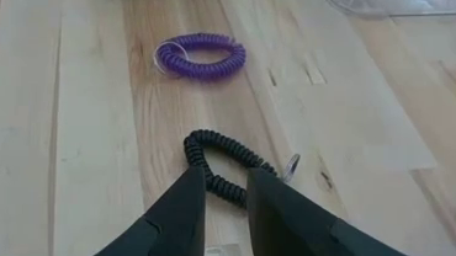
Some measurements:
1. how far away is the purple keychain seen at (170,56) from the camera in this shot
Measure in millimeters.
260 millimeters
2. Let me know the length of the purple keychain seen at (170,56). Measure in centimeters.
6.0 centimeters
